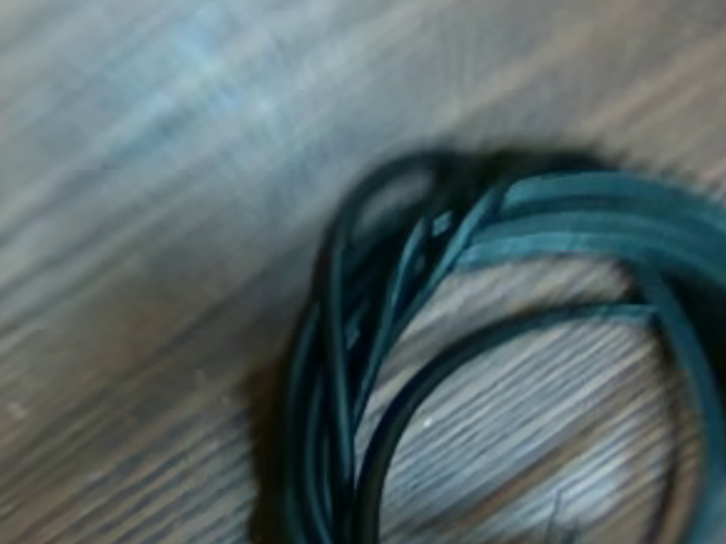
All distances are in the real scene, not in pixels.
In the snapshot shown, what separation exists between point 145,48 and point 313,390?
73 millimetres

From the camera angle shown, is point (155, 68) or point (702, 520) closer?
point (155, 68)

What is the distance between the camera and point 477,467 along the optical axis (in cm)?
16.8

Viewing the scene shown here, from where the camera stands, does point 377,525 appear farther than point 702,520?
No

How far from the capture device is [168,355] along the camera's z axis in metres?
0.156

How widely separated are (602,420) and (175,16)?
11.7 cm

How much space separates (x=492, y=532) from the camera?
6.64 inches

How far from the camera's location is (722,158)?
0.174 metres

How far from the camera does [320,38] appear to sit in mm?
158

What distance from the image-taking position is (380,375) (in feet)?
0.533

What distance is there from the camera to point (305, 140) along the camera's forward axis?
159 millimetres

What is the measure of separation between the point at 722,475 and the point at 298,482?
0.296 ft

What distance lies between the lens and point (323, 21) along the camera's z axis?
0.158 m

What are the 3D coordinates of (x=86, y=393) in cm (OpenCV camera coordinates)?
(-5.4, 2.4, 15.3)

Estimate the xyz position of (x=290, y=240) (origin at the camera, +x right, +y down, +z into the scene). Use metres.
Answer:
(-0.015, -0.006, 0.159)

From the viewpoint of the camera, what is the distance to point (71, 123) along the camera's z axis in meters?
0.151

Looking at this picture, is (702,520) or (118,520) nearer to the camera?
(118,520)

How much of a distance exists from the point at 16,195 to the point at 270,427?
0.067 metres

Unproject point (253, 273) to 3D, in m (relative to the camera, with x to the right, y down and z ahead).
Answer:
(-0.022, 0.000, 0.158)

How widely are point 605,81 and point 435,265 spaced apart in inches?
2.03
